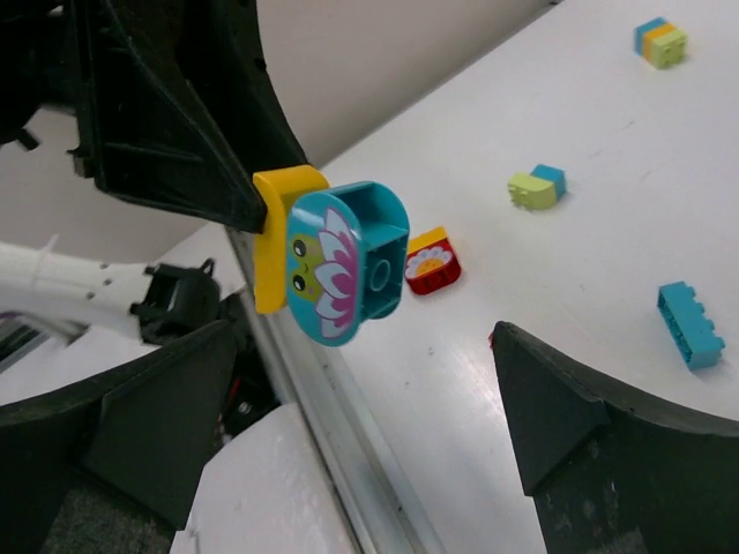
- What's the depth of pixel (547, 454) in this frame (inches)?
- 3.9 inches or so.
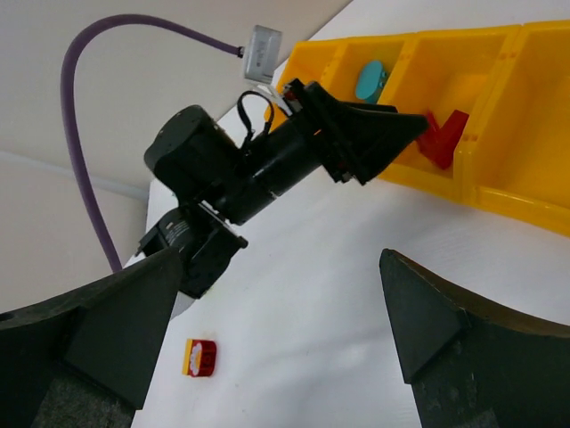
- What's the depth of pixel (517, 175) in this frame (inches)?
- 14.7 inches or so.
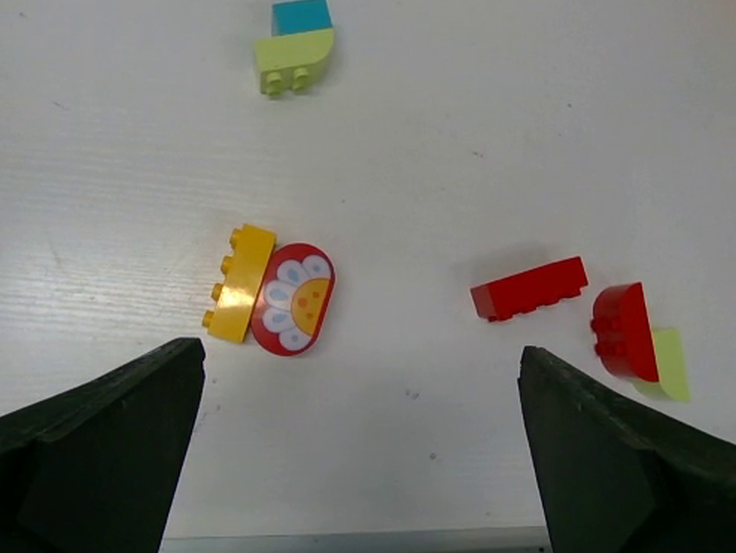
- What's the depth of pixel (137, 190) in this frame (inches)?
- 13.5 inches or so.
